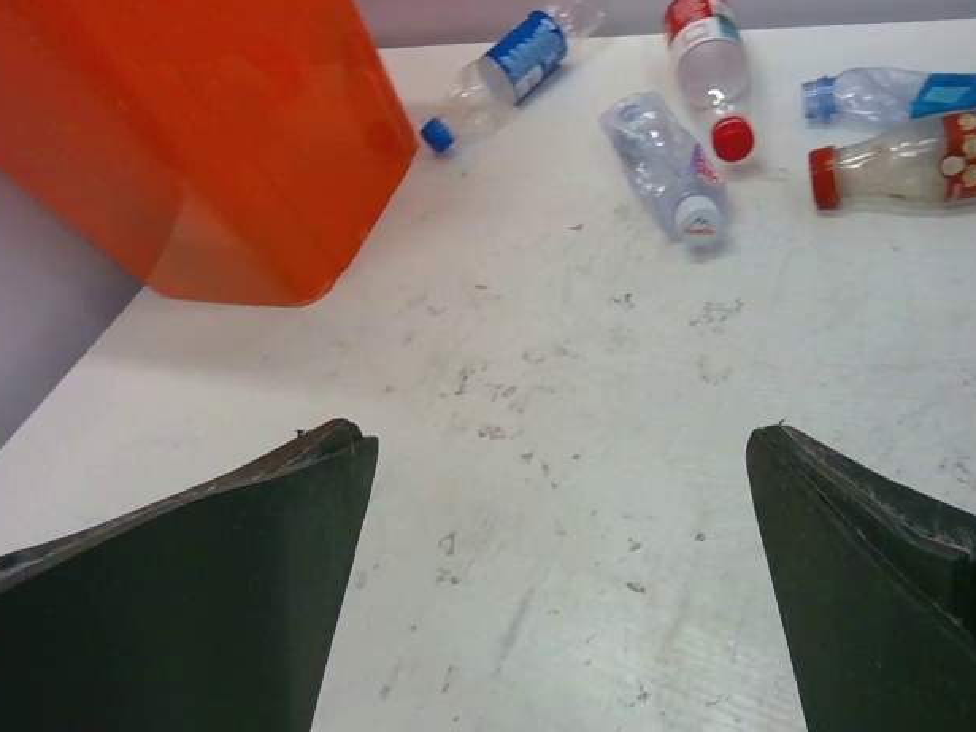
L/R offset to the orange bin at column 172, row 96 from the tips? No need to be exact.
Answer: 25 centimetres to the left, more or less.
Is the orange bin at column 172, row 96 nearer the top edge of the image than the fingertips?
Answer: Yes.
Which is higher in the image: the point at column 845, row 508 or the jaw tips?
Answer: The jaw tips are higher in the image.
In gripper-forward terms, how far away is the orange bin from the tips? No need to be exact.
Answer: 33 centimetres from the fingertips.
